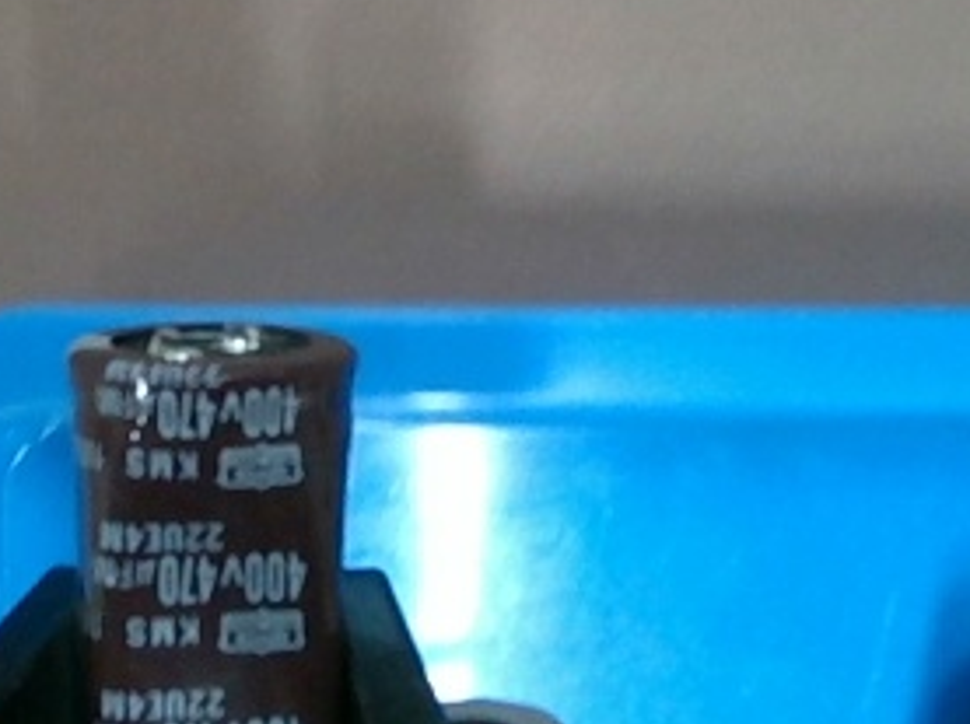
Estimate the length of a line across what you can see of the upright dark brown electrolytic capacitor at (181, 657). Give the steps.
Actual span ≈ 2.3 cm
Endpoints: (89, 657), (341, 657)
Apparent span = 341 - 89 = 252 px
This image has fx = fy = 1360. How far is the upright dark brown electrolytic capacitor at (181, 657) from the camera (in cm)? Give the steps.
Distance = focal length * actual span / apparent span = 1360 * 2.3 / 252 = 12.4 cm
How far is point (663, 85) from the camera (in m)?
0.202
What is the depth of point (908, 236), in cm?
20.7
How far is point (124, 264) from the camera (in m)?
0.202
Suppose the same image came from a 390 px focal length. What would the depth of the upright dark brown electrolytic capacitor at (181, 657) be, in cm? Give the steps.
Distance = focal length * actual span / apparent span = 390 * 2.3 / 252 = 3.6 cm
